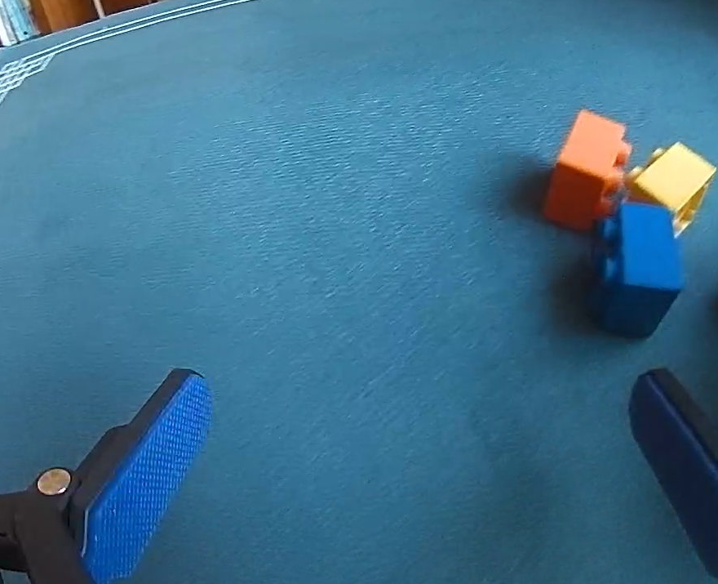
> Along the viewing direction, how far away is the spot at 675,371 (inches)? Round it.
5in
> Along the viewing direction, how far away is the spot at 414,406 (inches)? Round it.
6in
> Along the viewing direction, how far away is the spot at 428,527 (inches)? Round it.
5in
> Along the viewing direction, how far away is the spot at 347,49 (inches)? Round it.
10in
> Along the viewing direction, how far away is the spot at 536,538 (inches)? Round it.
5in
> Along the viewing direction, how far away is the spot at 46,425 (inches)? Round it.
6in
